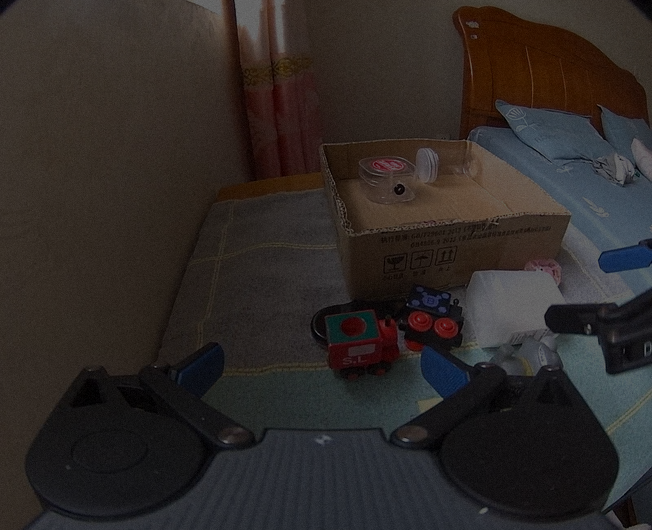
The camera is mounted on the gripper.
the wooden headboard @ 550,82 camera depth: 97.2 cm
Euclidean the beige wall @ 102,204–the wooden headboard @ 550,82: 179.7 cm
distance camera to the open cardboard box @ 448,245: 24.3 cm
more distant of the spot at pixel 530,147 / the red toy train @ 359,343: the spot at pixel 530,147
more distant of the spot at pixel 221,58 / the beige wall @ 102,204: the spot at pixel 221,58
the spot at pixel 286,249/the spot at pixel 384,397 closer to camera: the spot at pixel 384,397
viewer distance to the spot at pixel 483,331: 22.5 cm
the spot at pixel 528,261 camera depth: 26.9 cm
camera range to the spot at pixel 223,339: 25.5 cm
